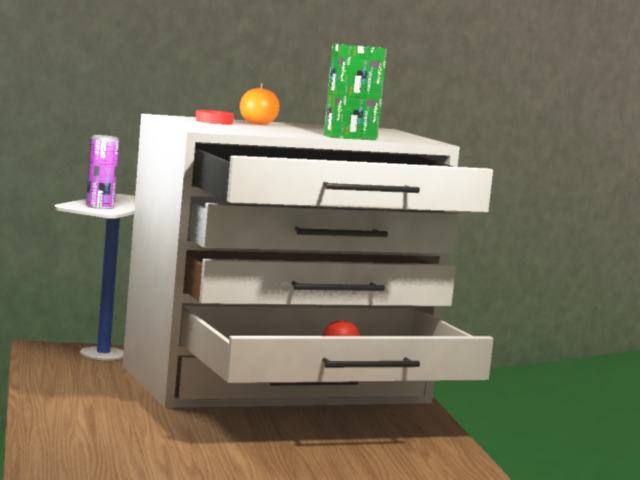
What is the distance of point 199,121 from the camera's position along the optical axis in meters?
2.79

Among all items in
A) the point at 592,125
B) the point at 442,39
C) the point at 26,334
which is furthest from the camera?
the point at 592,125

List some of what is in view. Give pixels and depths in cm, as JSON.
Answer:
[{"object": "box", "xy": [355, 92], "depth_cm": 273.1}, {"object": "can", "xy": [102, 172], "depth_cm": 283.8}]

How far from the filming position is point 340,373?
2.51 meters

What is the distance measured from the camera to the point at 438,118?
6.57 metres

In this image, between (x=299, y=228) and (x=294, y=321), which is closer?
(x=299, y=228)

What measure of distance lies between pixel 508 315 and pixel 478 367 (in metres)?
4.53

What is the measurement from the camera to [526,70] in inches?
270.59

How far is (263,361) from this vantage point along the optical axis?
2454 mm

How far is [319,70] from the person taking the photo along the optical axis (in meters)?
6.09

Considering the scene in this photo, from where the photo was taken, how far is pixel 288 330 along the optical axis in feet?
9.11

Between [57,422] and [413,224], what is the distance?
707mm

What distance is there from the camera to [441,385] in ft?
21.91

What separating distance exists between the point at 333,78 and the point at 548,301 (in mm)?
4694

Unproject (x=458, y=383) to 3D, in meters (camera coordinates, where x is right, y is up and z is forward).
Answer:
(0.611, -0.633, 6.742)

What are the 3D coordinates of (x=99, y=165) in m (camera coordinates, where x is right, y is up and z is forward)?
(-0.409, 0.138, 2.836)

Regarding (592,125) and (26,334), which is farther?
(592,125)

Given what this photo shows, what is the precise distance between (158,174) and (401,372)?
1.880 ft
